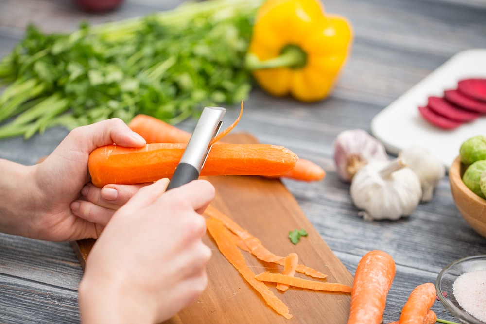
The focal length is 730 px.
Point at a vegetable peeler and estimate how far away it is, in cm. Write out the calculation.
Pixel: (198, 146)
Edges: (169, 189), (218, 107)
Span in pixels = √((218 - 169)² + (189 - 107)²) = 96 px
Physical span ≈ 7.4 cm
Distance = focal length · physical span / span in pixels = 730 · 7.4 / 96 = 56.3 cm
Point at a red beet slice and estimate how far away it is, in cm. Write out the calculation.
Pixel: (450, 110)
Edges: (428, 101), (474, 119)
Span in pixels = √((474 - 428)² + (119 - 101)²) = 49 px
Physical span ≈ 5.7 cm
Distance = focal length · physical span / span in pixels = 730 · 5.7 / 49 = 84.9 cm
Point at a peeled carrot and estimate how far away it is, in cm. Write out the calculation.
Pixel: (171, 156)
Edges: (88, 165), (298, 158)
Span in pixels = √((298 - 88)² + (165 - 158)²) = 210 px
Physical span ≈ 17.7 cm
Distance = focal length · physical span / span in pixels = 730 · 17.7 / 210 = 61.5 cm
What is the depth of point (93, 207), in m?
0.625
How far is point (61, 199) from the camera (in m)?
0.624
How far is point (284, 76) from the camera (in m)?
0.934
